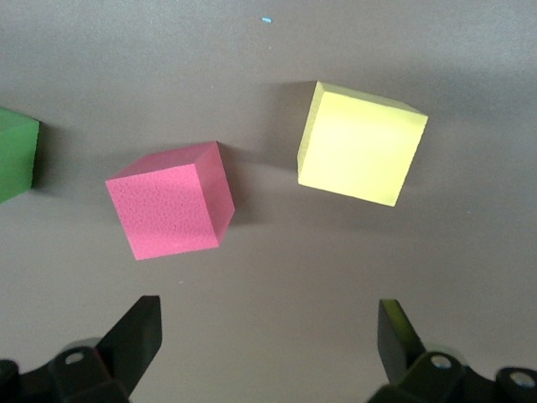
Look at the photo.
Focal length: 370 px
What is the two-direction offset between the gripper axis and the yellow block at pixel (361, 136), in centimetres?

Go 5.1 centimetres to the right and 8.2 centimetres up.

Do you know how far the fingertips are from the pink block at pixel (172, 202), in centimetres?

It measures 10.9 centimetres.

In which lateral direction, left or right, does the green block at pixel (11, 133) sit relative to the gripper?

For the green block at pixel (11, 133), it's left.

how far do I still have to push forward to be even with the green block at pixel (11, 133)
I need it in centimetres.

The green block at pixel (11, 133): 9.9 centimetres.

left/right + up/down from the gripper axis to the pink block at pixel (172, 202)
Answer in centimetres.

The alignment correction needed for the pink block at pixel (172, 202) in the gripper's frame is 6.7 centimetres to the left and 4.0 centimetres up.

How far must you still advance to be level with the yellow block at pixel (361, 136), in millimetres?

Around 63 millimetres forward.

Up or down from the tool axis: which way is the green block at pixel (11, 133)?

For pointing at the green block at pixel (11, 133), the required vertical shift in the tool frame is up.

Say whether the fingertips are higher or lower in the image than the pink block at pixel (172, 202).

In the image, the fingertips appear lower than the pink block at pixel (172, 202).

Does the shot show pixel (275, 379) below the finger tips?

Yes.

